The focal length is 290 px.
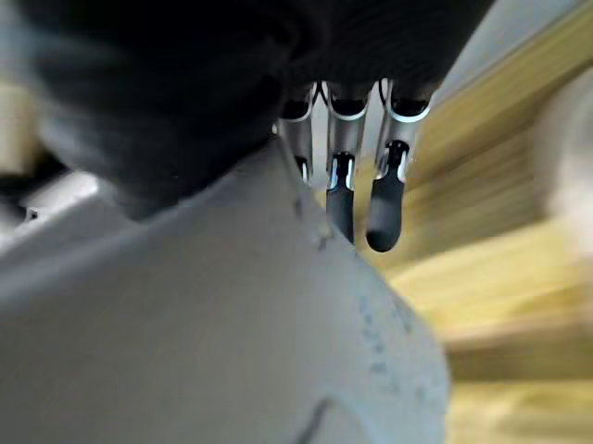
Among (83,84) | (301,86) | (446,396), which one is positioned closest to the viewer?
(83,84)

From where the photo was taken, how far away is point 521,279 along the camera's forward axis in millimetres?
233

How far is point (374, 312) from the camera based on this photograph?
0.251ft

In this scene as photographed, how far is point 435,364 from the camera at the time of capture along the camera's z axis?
0.325 feet

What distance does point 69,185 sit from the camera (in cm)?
29.5

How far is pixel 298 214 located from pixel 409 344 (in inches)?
2.12

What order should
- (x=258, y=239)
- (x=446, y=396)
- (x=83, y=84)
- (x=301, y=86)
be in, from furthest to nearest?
(x=446, y=396)
(x=301, y=86)
(x=258, y=239)
(x=83, y=84)

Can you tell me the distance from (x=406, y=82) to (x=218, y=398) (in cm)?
8.4

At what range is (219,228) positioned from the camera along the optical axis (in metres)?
0.06

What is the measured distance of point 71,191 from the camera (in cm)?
29.8

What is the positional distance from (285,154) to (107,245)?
0.04 meters

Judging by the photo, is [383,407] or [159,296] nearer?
[159,296]

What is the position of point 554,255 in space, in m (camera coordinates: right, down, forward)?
(0.209, 0.015, 0.224)

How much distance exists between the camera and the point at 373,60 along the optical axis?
0.207ft

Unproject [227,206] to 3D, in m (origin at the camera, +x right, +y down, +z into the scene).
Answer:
(-0.011, -0.006, 0.057)

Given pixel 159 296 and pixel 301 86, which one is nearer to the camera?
pixel 159 296

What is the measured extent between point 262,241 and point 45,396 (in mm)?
39

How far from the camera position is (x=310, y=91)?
109mm

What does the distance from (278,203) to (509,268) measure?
26.7 centimetres

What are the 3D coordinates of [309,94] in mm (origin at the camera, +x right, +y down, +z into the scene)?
(10, -53, 109)

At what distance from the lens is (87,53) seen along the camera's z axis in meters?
0.03

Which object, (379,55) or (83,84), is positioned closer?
(83,84)
